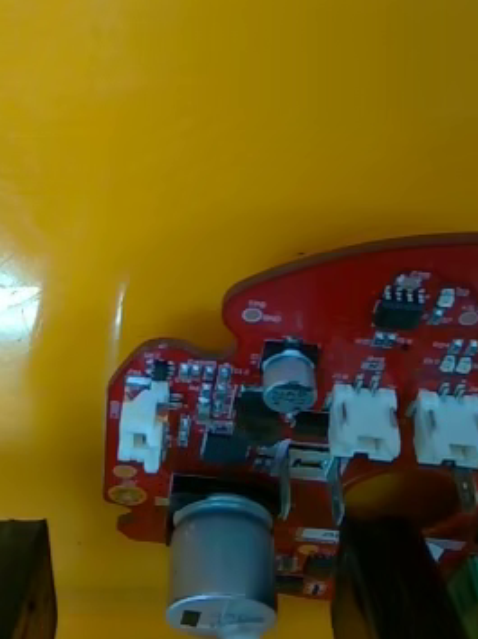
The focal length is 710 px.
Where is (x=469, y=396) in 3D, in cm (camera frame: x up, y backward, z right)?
(-0.9, -9.5, 3.0)

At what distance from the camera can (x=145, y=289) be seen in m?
0.098

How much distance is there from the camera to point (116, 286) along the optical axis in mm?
97

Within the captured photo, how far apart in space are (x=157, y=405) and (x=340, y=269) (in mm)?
29

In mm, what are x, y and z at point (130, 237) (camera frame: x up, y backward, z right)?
(11, -93, -14)

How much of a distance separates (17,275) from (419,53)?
5.9 cm

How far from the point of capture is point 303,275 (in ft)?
0.264

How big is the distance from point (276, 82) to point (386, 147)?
1.6 centimetres

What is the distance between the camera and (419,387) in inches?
3.72

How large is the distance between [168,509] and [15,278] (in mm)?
44

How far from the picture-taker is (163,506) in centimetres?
11.7

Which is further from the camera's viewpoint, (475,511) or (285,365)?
(475,511)

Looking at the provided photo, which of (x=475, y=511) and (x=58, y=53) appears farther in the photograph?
(x=475, y=511)

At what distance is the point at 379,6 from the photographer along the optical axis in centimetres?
7.5

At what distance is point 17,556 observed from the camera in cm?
9.7

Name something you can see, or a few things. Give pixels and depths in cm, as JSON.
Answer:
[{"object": "round red circuit board", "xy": [395, 405], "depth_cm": 9.4}]

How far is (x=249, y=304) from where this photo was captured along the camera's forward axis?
0.083 meters
